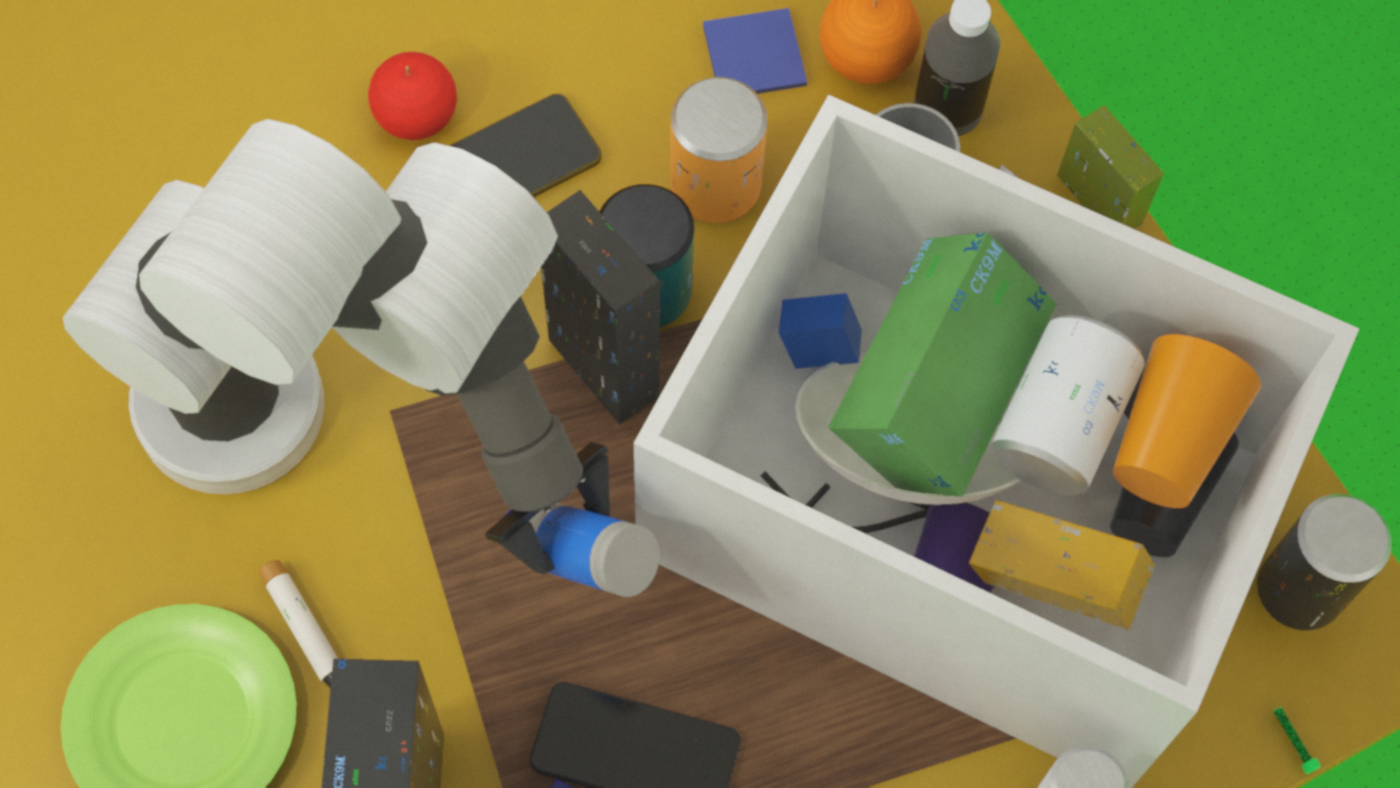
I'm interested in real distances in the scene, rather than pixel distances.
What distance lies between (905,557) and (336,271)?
0.409 meters

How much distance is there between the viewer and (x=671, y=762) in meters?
1.576

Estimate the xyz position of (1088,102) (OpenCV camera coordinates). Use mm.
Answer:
(499, -374, 2811)

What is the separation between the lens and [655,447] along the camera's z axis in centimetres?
144.5

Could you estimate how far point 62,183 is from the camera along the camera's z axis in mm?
1766

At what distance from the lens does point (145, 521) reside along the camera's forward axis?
1653mm

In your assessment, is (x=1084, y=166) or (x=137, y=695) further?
(x=1084, y=166)

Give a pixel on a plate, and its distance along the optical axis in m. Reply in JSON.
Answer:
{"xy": [179, 704], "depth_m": 1.593}

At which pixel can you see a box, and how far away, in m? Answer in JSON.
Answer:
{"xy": [1109, 169], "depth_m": 1.700}

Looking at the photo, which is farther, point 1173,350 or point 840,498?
point 840,498

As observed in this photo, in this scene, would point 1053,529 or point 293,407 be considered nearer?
point 1053,529

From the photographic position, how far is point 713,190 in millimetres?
1708

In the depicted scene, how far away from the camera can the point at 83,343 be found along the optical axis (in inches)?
59.32

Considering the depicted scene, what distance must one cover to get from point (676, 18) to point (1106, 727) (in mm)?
711

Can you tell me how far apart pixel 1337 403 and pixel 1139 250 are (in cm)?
123.4

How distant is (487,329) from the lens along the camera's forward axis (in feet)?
4.539

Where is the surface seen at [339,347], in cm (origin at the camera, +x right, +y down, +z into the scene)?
(-28.2, -3.6, 171.3)

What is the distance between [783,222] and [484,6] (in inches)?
17.20

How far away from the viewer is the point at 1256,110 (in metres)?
2.811
